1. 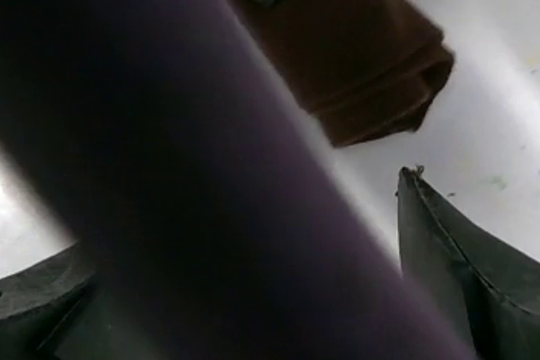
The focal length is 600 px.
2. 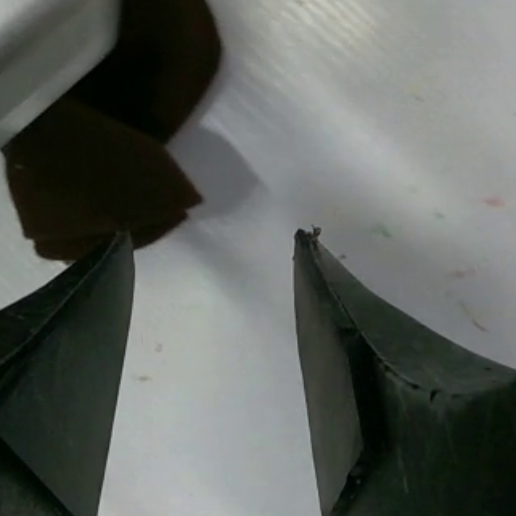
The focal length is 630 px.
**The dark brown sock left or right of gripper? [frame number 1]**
right

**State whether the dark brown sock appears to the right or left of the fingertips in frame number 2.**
left

